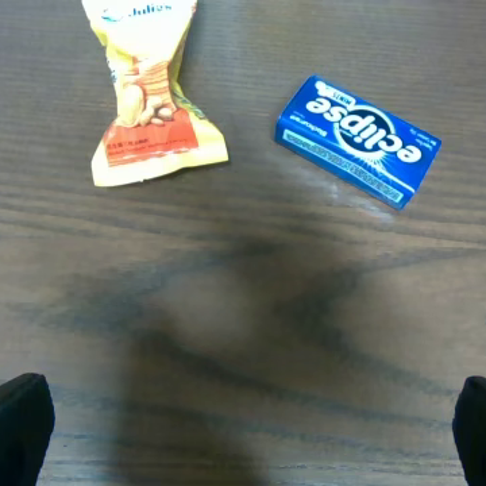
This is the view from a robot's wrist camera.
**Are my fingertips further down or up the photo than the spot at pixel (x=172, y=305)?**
Down.

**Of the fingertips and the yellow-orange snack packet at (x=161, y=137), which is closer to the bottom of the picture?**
The fingertips.

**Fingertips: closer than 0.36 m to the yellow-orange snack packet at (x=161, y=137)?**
Yes.

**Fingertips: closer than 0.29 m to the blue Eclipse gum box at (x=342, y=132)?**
Yes.

